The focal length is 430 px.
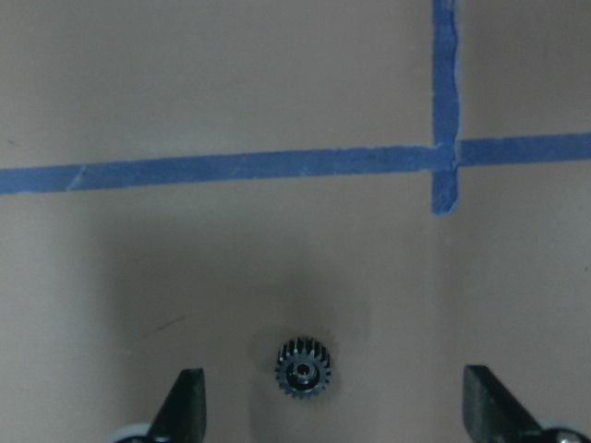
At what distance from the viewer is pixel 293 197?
0.152m

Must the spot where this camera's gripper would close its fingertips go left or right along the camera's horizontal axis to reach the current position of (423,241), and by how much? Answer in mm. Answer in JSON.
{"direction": "right", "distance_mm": 33}

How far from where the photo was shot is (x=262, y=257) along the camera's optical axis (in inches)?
6.11

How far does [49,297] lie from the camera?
0.519ft

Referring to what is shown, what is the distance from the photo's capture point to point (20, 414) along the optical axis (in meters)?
0.165

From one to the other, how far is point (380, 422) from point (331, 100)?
122 millimetres

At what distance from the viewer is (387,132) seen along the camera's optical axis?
148 mm

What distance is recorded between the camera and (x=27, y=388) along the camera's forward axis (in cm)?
16.3

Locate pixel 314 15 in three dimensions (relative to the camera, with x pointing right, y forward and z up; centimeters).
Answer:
(0.5, 14.3, 6.9)

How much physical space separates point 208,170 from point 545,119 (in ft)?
0.389

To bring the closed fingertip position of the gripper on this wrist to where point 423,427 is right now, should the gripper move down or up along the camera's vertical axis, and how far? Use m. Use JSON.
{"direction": "down", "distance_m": 0.021}

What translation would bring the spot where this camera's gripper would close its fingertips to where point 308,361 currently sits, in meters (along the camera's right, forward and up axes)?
(-0.008, -0.004, 0.007)

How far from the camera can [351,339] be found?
0.522 ft

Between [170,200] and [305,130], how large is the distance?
0.177ft

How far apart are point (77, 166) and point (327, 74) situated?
3.69 inches

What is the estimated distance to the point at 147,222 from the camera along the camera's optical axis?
0.504 feet

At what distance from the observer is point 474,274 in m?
0.155

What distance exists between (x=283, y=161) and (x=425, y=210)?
5.3cm

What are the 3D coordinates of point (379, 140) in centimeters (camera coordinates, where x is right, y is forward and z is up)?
(2.8, 14.9, 2.8)

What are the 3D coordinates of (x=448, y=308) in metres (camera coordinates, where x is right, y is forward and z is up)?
(0.055, 0.157, -0.032)

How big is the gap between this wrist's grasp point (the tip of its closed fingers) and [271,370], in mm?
23

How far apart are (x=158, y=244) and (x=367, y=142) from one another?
8.3cm
